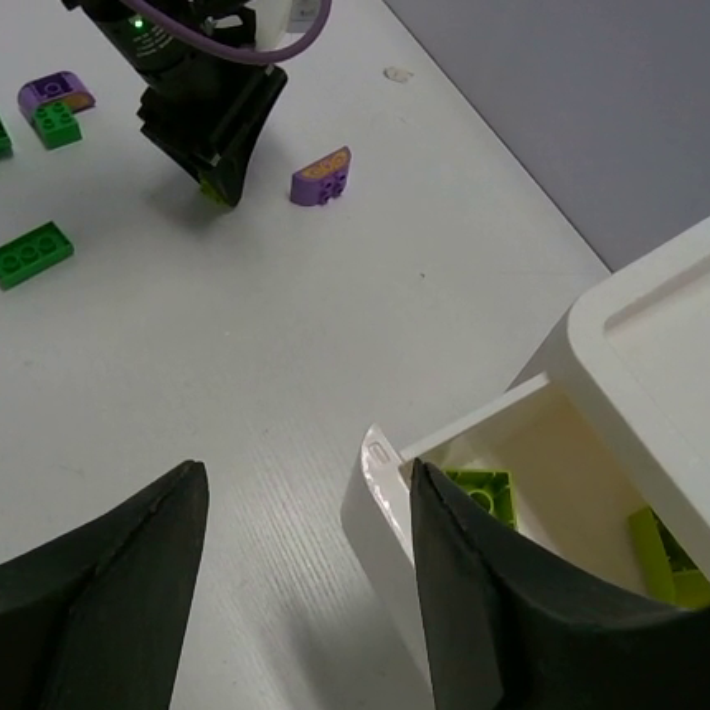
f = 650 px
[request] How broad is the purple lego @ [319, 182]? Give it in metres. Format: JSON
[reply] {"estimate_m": 0.035}
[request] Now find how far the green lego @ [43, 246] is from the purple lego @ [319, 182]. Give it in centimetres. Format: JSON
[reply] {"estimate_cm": 23.8}
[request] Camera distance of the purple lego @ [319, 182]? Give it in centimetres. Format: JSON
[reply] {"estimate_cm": 56.8}
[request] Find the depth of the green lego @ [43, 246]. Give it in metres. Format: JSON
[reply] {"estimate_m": 0.525}
